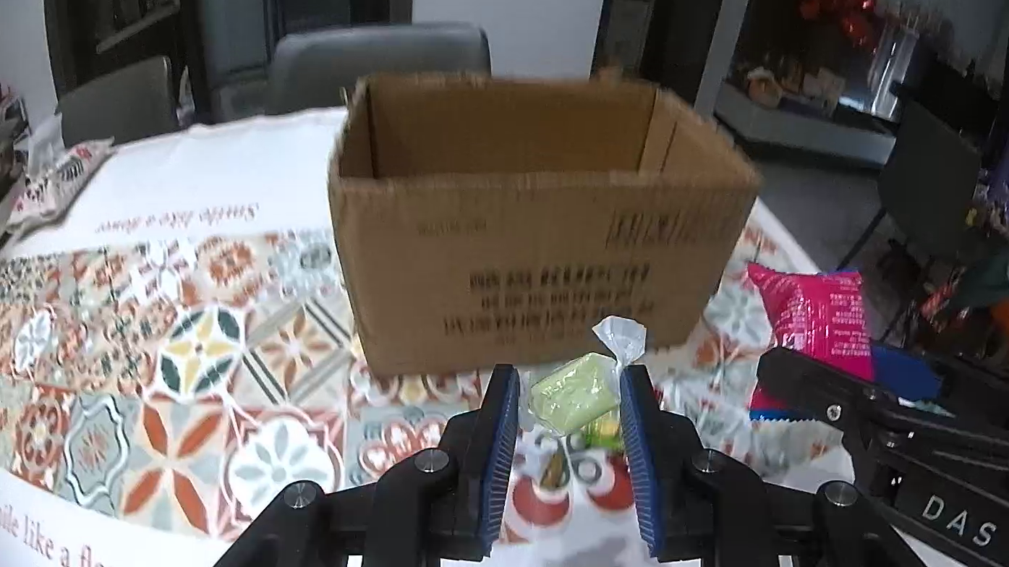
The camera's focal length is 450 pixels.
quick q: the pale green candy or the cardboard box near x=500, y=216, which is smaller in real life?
the pale green candy
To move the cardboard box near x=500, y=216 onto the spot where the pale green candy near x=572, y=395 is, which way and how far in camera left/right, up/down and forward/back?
right 33 millimeters / down 62 millimeters / back 77 millimeters
